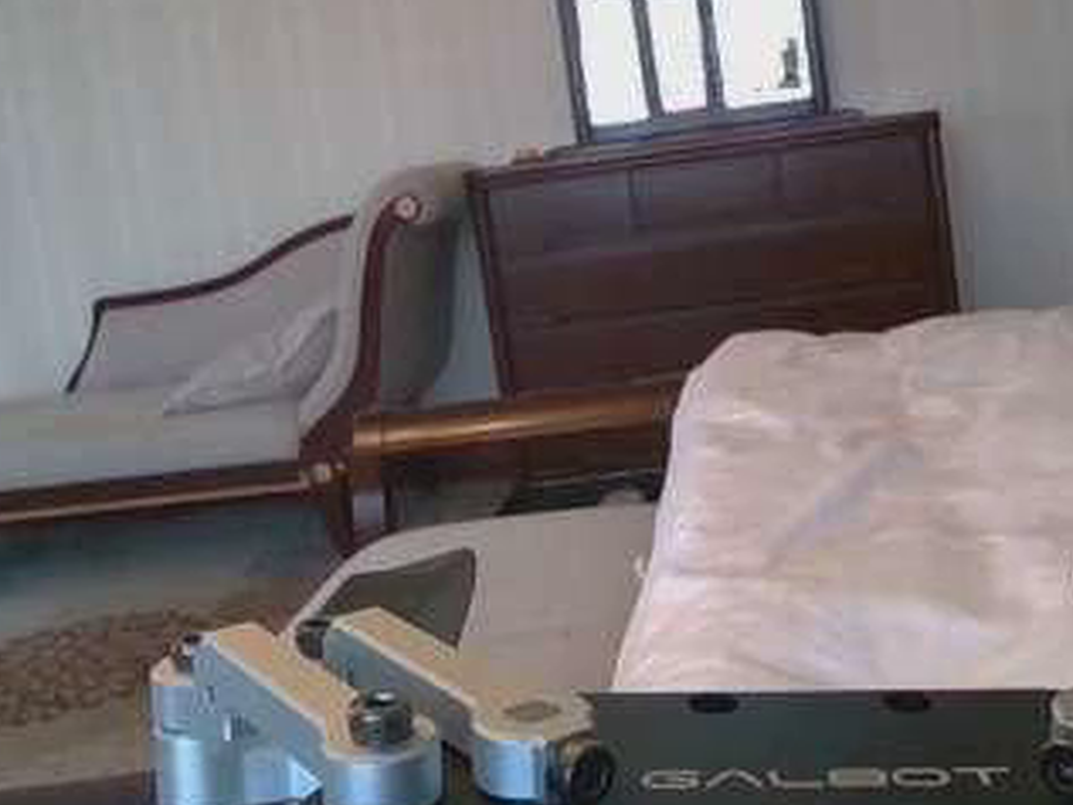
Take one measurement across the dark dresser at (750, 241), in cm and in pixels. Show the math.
Real size ≈ 113.5 cm
Opposite edges: (487, 282), (946, 212)
Apparent size = √((946 - 487)² + (282 - 212)²) = 464 px
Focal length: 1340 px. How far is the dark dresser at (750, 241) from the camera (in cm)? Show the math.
Distance = focal length × real size / apparent size = 1340 × 113.5 / 464 = 327.8 cm
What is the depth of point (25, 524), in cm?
317.0
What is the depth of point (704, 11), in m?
3.674
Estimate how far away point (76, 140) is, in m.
3.745
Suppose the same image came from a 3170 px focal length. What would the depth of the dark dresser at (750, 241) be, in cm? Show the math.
Distance = focal length × real size / apparent size = 3170 × 113.5 / 464 = 775.4 cm
